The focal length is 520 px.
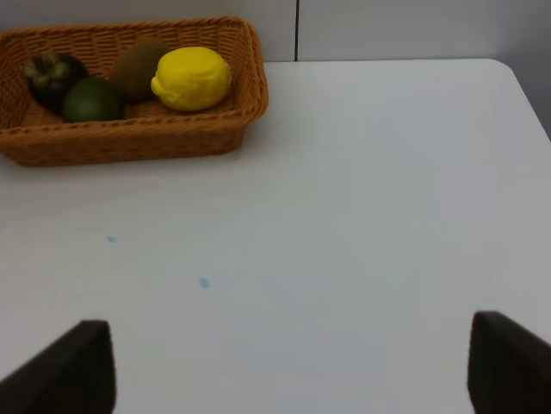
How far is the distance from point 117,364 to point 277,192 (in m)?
0.218

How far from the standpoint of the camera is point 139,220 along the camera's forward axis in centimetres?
49.3

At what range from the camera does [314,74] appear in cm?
65.7

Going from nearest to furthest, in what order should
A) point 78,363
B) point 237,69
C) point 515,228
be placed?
point 78,363
point 515,228
point 237,69

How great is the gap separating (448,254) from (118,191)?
1.049 ft

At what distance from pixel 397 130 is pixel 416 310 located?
0.233m

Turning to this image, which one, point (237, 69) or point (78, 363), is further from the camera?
point (237, 69)

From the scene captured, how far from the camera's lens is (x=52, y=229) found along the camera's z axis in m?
0.486

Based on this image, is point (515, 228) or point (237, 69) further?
point (237, 69)

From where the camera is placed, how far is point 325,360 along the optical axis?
1.298 ft

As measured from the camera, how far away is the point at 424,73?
65.6 centimetres

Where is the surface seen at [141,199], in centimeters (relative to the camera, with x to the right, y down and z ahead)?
(-13.0, -1.1, 51.1)

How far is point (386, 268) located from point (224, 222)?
155 mm

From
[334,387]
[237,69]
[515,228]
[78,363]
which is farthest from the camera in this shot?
[237,69]

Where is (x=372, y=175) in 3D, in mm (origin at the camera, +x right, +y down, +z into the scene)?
(101, -36, 533)

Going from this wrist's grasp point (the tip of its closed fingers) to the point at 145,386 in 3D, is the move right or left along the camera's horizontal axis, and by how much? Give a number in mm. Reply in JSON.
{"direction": "left", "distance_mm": 99}

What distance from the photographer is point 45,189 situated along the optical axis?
1.707 ft

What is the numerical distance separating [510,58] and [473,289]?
0.386 meters

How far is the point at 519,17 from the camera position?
0.638 m

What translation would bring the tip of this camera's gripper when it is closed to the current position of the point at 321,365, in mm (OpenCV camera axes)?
(31, 86, 274)

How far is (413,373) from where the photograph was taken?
39.0 cm

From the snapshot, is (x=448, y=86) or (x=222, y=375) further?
(x=448, y=86)

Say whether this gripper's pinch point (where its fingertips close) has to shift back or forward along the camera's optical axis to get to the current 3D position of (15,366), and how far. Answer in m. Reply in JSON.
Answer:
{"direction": "back", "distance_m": 0.025}

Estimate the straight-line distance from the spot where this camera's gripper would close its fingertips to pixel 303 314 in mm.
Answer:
308

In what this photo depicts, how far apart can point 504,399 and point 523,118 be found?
1.830ft

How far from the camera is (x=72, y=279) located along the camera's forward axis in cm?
44.7

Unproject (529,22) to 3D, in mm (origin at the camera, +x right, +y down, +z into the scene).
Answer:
(314, -231, 643)
